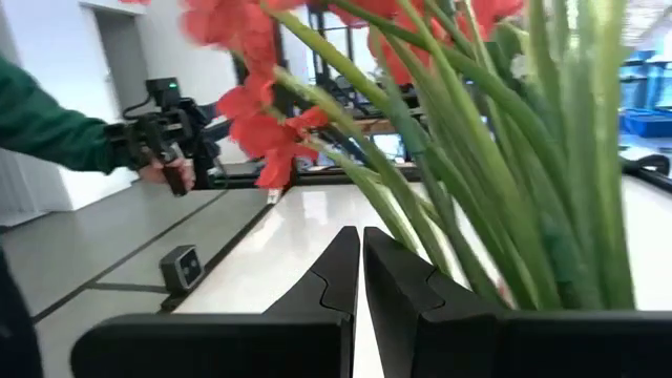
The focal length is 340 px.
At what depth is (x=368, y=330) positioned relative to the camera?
352 mm

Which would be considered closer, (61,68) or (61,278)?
(61,278)

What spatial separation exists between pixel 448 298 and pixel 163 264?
42.8cm

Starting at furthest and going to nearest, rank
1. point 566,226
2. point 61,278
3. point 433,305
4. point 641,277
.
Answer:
point 61,278
point 641,277
point 566,226
point 433,305

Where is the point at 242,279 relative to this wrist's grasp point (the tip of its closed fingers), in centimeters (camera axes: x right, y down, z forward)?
(-13.8, 10.7, 35.3)

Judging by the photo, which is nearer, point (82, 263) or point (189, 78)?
point (82, 263)

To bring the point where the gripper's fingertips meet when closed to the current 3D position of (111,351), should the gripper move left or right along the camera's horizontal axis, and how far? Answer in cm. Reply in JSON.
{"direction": "left", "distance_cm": 3.2}

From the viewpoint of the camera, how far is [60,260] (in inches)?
86.47

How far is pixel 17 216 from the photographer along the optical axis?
9.425 feet

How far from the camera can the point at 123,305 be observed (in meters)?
1.680

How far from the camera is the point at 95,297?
176.4 cm

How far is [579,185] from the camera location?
8.4cm

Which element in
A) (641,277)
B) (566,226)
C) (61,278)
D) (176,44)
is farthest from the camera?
(176,44)

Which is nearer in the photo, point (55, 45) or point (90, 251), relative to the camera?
point (90, 251)

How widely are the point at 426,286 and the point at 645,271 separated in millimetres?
491

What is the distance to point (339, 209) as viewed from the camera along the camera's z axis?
0.677m

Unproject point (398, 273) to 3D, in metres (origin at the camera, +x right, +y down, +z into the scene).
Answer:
(0.014, 0.018, 0.073)

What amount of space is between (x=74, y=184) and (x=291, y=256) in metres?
3.500

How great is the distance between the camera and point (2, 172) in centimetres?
281.1

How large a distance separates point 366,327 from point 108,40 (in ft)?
14.898

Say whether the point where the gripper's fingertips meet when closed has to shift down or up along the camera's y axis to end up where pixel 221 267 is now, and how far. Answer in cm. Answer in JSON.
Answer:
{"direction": "down", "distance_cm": 9.8}

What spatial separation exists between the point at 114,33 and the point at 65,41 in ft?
1.966

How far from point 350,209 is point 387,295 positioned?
0.594 meters

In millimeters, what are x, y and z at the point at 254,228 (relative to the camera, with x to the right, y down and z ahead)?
(-149, 74, 627)

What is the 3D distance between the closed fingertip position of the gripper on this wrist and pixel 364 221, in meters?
0.508

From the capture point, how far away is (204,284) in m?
0.459

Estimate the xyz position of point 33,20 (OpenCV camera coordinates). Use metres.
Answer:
(-2.684, -1.492, 2.988)
